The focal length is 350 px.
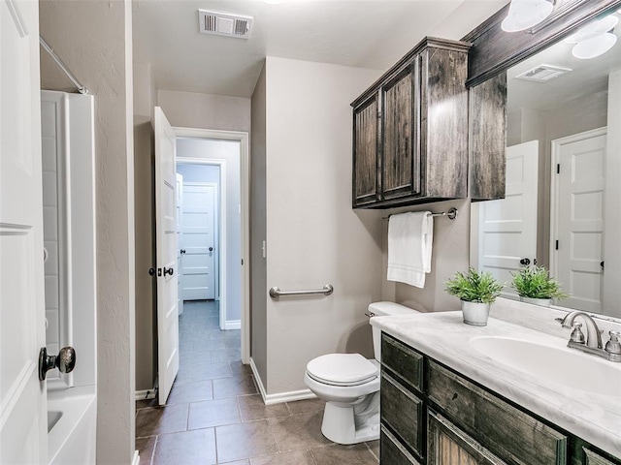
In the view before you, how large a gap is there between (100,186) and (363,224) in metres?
1.80

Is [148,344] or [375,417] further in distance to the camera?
[148,344]

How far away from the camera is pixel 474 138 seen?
1.79 metres

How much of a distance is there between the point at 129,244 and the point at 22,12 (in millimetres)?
1175

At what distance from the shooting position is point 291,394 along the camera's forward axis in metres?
2.59

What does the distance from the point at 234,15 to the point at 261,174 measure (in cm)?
106

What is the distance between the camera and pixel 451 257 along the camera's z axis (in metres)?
1.97

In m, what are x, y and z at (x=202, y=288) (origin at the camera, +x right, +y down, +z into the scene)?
(-1.95, 1.01, 6.30)

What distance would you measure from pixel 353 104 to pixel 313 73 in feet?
1.25

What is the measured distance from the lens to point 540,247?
4.83 ft

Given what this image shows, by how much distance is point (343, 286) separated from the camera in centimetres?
271

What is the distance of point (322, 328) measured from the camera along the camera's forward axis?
2670 millimetres

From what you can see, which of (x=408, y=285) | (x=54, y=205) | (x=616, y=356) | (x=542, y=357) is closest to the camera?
(x=616, y=356)

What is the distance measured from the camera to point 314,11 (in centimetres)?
200

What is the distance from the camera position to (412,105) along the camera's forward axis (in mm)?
1840

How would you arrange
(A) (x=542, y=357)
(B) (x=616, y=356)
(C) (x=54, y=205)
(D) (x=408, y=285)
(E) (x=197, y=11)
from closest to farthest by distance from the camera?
(B) (x=616, y=356), (A) (x=542, y=357), (C) (x=54, y=205), (E) (x=197, y=11), (D) (x=408, y=285)

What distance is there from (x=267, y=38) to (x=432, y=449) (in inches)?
94.4

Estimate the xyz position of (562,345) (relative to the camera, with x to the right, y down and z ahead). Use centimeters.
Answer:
(90, 41, 125)

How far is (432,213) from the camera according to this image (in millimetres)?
2092

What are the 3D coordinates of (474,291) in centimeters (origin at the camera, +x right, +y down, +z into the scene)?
(73, 26, 156)

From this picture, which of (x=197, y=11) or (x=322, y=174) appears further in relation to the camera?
(x=322, y=174)

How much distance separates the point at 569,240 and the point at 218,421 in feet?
7.28

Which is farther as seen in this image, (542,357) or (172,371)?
(172,371)
